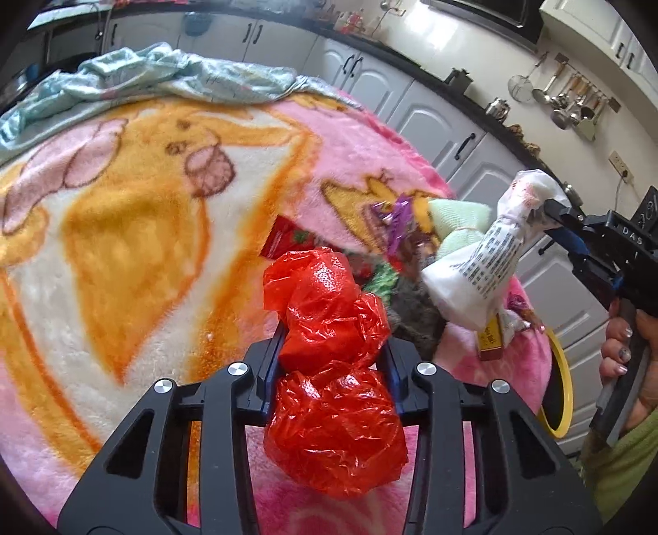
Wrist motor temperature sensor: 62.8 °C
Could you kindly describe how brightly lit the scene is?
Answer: Fairly bright and clear
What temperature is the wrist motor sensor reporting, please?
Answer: 62.8 °C
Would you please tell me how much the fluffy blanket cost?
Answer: I'm sorry, but the photo doesn't show what the blanket cost.
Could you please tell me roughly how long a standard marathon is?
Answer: A standard marathon is about 42.2 kilometres long.
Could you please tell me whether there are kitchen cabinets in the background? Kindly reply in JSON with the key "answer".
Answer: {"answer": "yes"}
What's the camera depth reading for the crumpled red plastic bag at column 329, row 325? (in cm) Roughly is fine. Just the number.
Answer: 9
